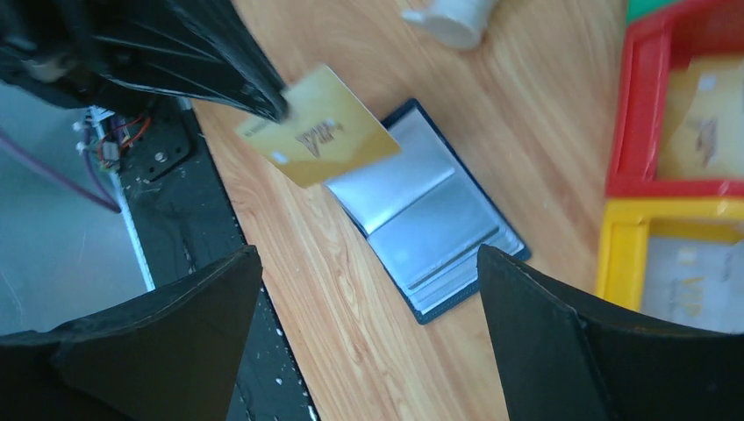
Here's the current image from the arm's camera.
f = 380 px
### What side-to-side motion aligns the claw with the cream VIP card @ <332, 138>? Give it in mm.
12 to the left

### Along the viewing direction, how far away is the yellow bin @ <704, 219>? Give it in mm. Leave out the unit.
198

### How far away along the pointing direction is the cream VIP card @ <332, 138> from the gripper fingertips? Give it in mm. Leave out the unit.
66

### Is the yellow bin rightward of where the gripper currently is?
Yes

